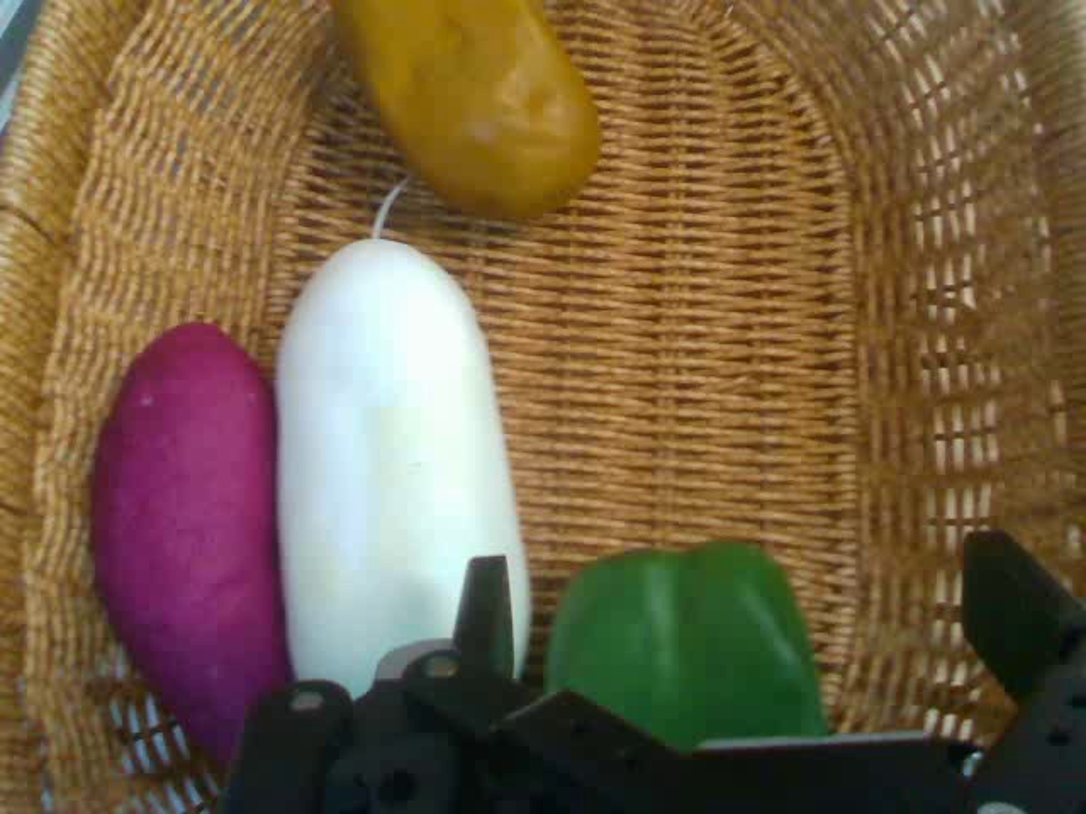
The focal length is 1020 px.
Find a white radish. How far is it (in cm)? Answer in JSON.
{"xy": [394, 458], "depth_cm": 24.6}
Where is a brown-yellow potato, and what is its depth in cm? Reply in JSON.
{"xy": [469, 100], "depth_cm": 26.3}
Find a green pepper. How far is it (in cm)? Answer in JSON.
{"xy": [688, 645], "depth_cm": 22.5}
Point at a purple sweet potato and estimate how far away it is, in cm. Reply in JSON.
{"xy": [185, 518], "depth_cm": 23.8}
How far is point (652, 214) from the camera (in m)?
0.303
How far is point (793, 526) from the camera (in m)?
0.280
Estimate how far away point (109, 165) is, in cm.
25.9
